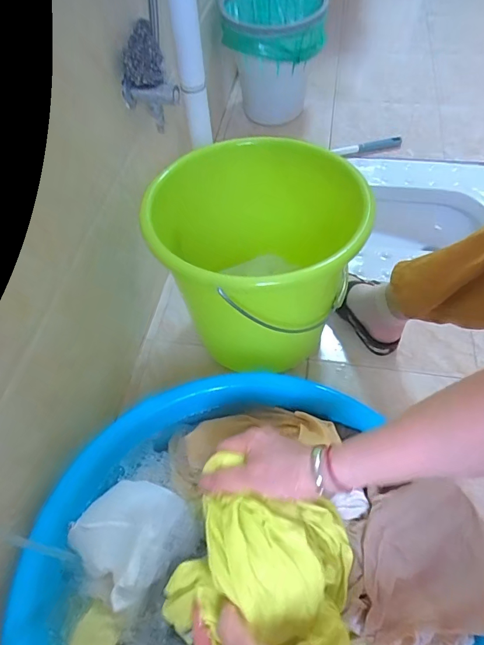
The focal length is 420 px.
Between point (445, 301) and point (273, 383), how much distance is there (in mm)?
247

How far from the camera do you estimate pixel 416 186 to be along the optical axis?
1.052 meters

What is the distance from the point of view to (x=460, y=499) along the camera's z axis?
1.422 ft

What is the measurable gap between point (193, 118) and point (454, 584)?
0.843 metres

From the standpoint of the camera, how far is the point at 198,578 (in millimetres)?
353

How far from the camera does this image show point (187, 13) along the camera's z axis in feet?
2.262

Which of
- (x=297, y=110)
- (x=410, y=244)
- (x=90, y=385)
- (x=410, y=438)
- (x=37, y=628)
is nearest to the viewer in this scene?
(x=410, y=438)

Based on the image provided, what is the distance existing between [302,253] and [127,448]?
1.601ft

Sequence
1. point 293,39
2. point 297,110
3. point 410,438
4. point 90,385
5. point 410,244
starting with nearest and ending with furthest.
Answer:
point 410,438 < point 90,385 < point 293,39 < point 410,244 < point 297,110

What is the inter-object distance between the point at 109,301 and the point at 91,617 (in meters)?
0.431

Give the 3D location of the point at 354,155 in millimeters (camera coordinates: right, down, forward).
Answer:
(297, -440, 1105)

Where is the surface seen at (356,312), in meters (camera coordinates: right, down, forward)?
(0.210, -0.019, 0.774)

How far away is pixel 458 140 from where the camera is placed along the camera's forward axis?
3.782 ft

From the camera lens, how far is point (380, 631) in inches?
15.96

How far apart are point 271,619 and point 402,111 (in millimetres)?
1249

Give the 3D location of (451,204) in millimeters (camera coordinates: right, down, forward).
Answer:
(525, -297, 1054)

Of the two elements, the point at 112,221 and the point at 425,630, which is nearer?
the point at 425,630

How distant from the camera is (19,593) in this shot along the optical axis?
0.456 metres

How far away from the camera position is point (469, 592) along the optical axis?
1.321 ft

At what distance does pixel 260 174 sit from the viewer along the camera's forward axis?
693 mm

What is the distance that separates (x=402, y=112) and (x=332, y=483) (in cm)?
114.0

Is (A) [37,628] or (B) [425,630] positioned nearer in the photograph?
(B) [425,630]

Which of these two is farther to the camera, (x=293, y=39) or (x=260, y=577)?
(x=293, y=39)
